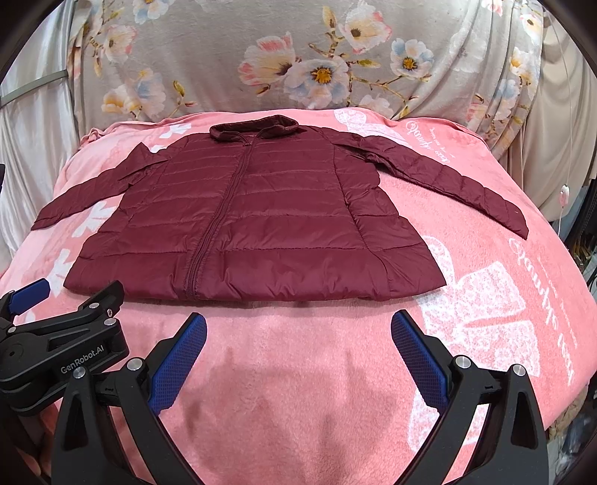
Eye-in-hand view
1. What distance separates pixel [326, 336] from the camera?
252 mm
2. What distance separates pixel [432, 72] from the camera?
501 mm
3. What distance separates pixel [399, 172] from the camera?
464 mm
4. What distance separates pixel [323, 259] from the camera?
279 mm
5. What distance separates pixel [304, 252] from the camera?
295 mm
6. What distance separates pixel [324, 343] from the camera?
248 mm
